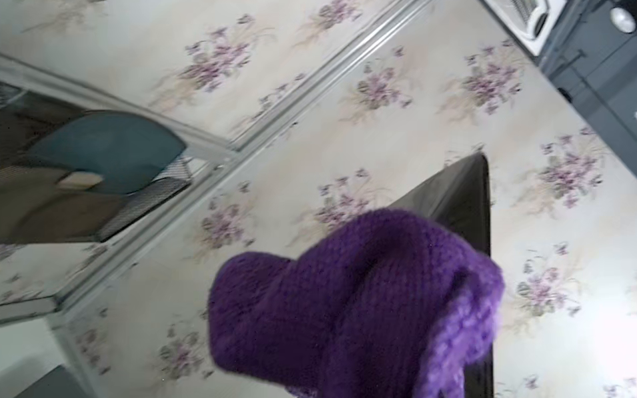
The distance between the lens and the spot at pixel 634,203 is 28.0 inches.
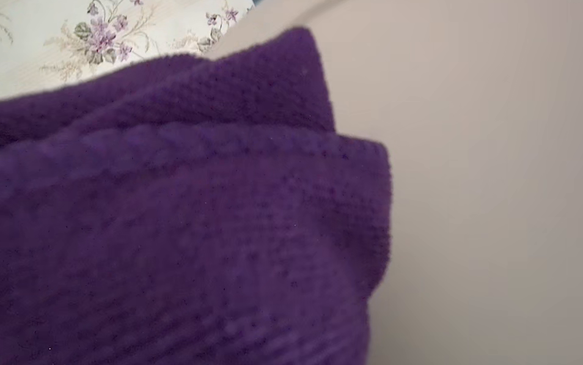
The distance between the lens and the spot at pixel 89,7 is 22.7 inches.
